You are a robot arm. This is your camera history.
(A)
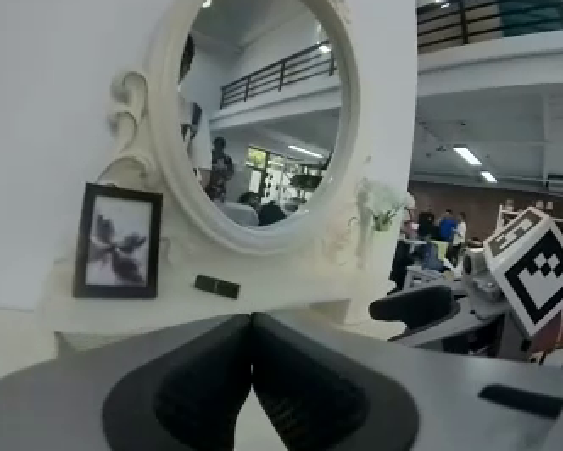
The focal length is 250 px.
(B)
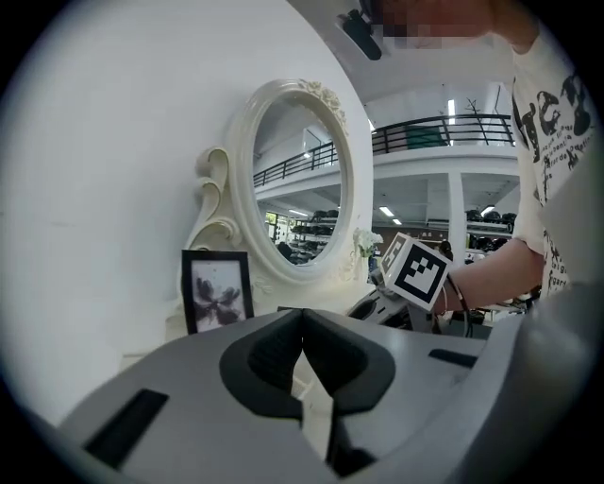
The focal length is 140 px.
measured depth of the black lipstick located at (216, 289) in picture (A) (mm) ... 406
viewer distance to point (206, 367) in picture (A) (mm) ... 78
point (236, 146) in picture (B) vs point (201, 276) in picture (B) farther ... point (236, 146) in picture (B)
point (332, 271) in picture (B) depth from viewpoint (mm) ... 534
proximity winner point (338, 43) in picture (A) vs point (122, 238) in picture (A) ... point (122, 238) in picture (A)
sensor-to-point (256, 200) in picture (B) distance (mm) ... 272
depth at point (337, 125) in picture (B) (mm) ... 482
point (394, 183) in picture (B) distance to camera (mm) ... 2727
